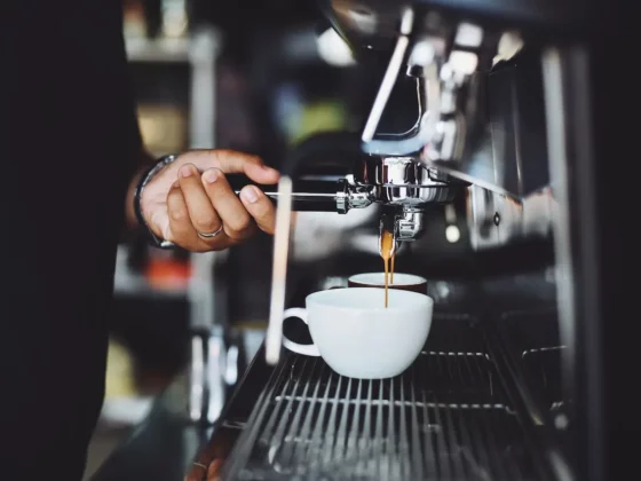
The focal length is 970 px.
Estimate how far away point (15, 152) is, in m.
0.75
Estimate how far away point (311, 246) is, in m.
1.05
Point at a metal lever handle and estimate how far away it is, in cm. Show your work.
Pixel: (300, 192)
Edge pixels: (229, 183), (335, 198)
Size in pixels = √((335 - 229)² + (198 - 183)²) = 107 px
Actual size ≈ 7.9 cm
Depth = focal length · actual size / size in pixels = 970 · 7.9 / 107 = 71.6 cm
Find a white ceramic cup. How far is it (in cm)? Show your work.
Pixel: (364, 330)
Edge pixels: (284, 338), (428, 330)
Size in pixels = √((428 - 284)² + (338 - 330)²) = 144 px
Actual size ≈ 9.7 cm
Depth = focal length · actual size / size in pixels = 970 · 9.7 / 144 = 65.3 cm
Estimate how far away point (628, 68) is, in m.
0.51
